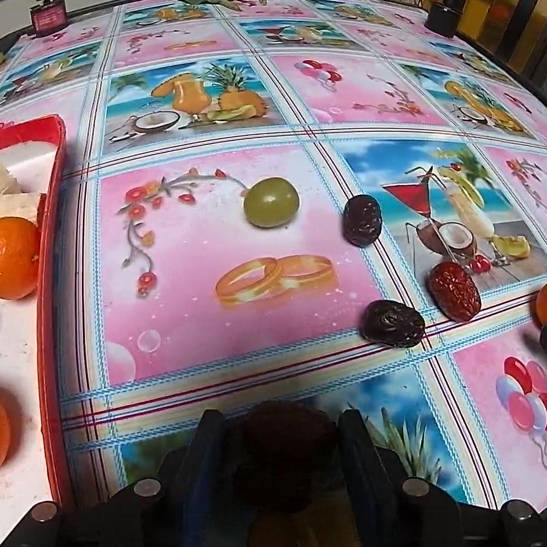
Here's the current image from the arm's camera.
Would you mind estimating how wide the green fruit seen at (271,202) is? Report lengths in millimetres. A grasp on the green fruit seen at (271,202) requires a jaw opening of about 26 mm.
Depth reading at the green fruit seen at (271,202)? Report lengths in millimetres. The distance between the lens and the green fruit seen at (271,202) is 157 mm.
